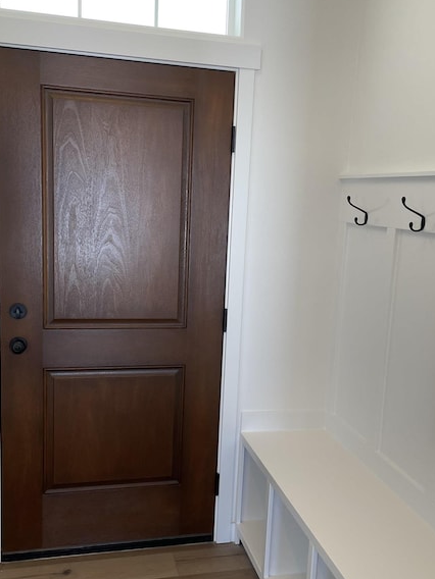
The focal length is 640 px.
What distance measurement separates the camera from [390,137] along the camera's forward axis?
231 cm

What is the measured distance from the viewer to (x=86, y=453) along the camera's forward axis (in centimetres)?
260

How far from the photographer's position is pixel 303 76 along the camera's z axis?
2574 mm

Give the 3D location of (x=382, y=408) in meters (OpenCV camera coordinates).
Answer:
(0.60, 0.43, 2.28)

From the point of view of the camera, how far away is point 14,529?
2575mm

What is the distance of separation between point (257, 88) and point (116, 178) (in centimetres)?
67

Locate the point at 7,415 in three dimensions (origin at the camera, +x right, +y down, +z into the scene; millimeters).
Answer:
(-817, 492, 2511)

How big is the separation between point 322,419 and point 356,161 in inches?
44.1

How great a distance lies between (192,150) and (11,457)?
1.40 metres

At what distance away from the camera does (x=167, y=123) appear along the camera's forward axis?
2500 mm

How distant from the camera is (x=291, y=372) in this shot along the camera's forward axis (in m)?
2.73

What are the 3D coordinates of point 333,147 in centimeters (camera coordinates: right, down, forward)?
(48, -59, 264)

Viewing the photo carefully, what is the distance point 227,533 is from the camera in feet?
9.09

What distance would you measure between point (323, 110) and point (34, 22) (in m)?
1.14

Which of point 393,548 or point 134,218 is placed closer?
point 393,548

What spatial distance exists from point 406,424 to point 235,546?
3.51 feet

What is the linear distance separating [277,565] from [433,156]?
1588mm

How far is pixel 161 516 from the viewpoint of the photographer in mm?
2710

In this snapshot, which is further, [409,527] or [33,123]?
[33,123]

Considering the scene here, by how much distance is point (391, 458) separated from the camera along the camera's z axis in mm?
2216

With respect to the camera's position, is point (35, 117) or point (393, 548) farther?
point (35, 117)
